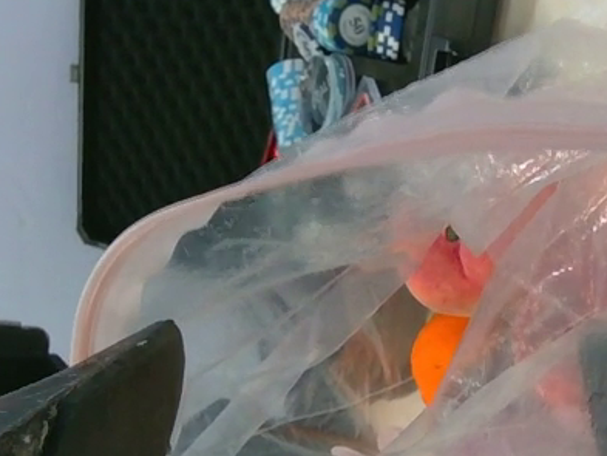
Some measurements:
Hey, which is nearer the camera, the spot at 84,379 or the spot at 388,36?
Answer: spot at 84,379
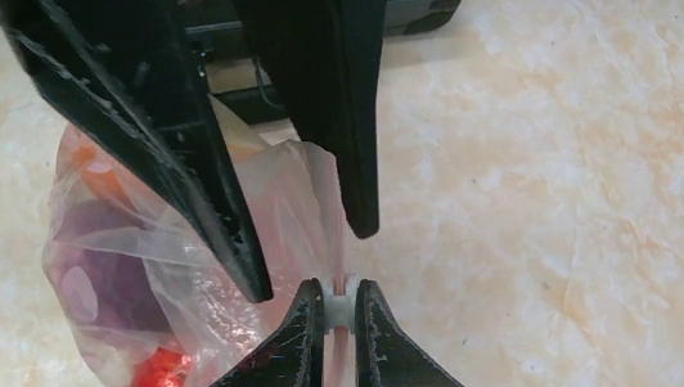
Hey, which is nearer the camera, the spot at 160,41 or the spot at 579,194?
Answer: spot at 160,41
